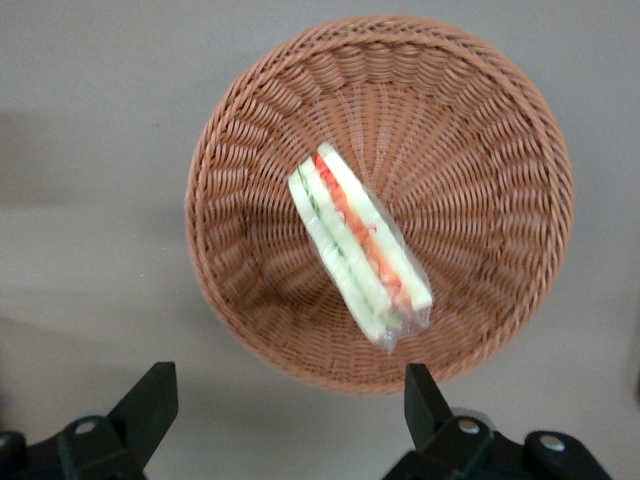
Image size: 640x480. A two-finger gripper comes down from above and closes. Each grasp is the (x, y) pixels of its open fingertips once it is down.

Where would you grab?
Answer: [[325, 295], [415, 230]]

